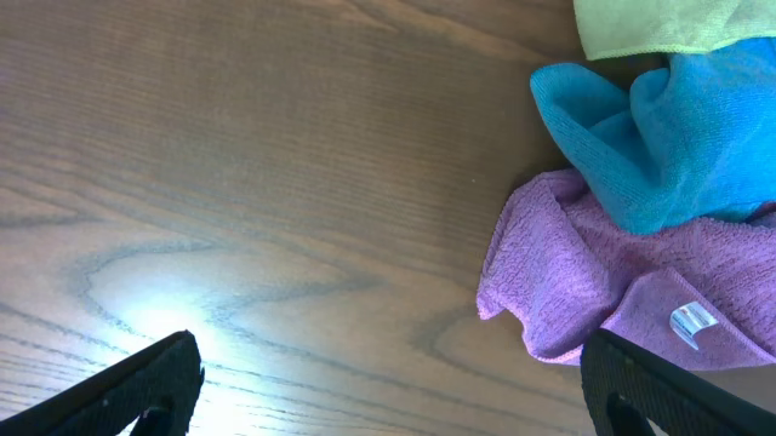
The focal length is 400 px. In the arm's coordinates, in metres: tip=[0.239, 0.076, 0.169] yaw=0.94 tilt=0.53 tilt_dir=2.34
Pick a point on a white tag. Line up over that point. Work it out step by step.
White tag: at (691, 316)
Spot straight below the gripper: (359, 290)
Error right in the image ≈ 0.235 m
Error up in the image ≈ -0.018 m
Image right, in the arm's axes = (cos(yaw), sin(yaw)) = (cos(0.94), sin(0.94)) = (0.590, 0.808)
Image up, in the arm's axes = (-sin(yaw), cos(yaw)) = (-0.808, 0.590)
Move = error right × image right + error up × image up = 0.235 × (0.590, 0.808) + (-0.018) × (-0.808, 0.590) = (0.153, 0.179) m
Goal = tip + move = (0.239, 0.076) + (0.153, 0.179) = (0.392, 0.255) m
Distance to move = √(0.153² + 0.179²) = 0.235 m
Lined up before moving (within 0.02 m)? 0.235 ≥ 0.02, so no
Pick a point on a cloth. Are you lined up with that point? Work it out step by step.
Cloth: at (669, 149)
Spot straight below the gripper: (359, 290)
Error right in the image ≈ 0.181 m
Error up in the image ≈ 0.089 m
Image right, in the arm's axes = (cos(yaw), sin(yaw)) = (cos(0.94), sin(0.94)) = (0.590, 0.808)
Image up, in the arm's axes = (-sin(yaw), cos(yaw)) = (-0.808, 0.590)
Move = error right × image right + error up × image up = 0.181 × (0.590, 0.808) + 0.089 × (-0.808, 0.590) = (0.035, 0.199) m
Goal = tip + move = (0.239, 0.076) + (0.035, 0.199) = (0.274, 0.275) m
Distance to move = √(0.035² + 0.199²) = 0.202 m
Lined up (within 0.02 m)? 0.202 ≥ 0.02, so no
